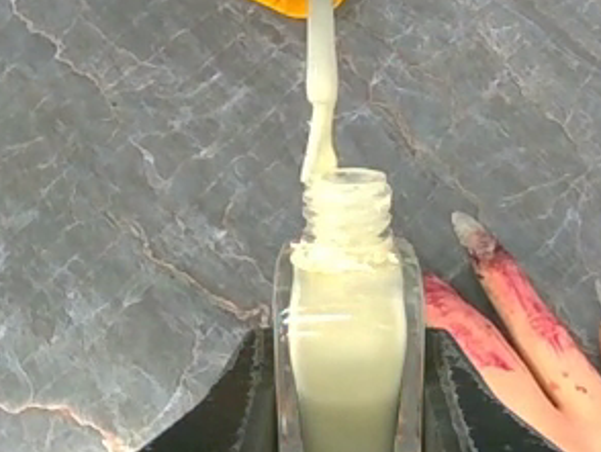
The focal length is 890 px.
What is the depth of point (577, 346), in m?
0.287
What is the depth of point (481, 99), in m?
0.358
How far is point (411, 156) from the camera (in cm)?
34.5
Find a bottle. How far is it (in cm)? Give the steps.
Pixel: (348, 285)
Edges: (276, 341), (422, 341)
Span in pixels = 422 - 276 = 146 px
True span ≈ 1.9 cm
Depth = focal length · true span / span in pixels = 890 · 1.9 / 146 = 11.6 cm
